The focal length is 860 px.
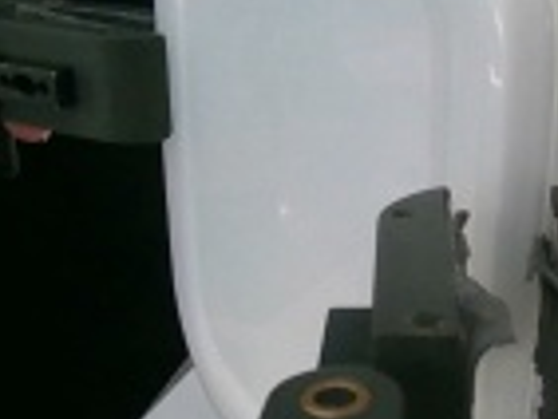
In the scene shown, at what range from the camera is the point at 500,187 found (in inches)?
4.20

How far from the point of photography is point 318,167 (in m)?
0.18

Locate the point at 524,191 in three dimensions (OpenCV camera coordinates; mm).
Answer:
(31, -2, 107)

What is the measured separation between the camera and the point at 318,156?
0.581 feet

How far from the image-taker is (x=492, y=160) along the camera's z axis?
10.6 centimetres

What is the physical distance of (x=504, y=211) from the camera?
10.8 centimetres

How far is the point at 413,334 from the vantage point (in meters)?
0.07

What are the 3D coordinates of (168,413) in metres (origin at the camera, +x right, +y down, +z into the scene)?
(-0.072, 0.138, 0.604)

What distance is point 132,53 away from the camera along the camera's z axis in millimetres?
192

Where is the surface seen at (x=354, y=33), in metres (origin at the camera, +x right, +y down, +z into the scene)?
(0.014, -0.031, 0.152)

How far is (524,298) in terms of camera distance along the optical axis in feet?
0.38

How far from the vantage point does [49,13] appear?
0.21 meters
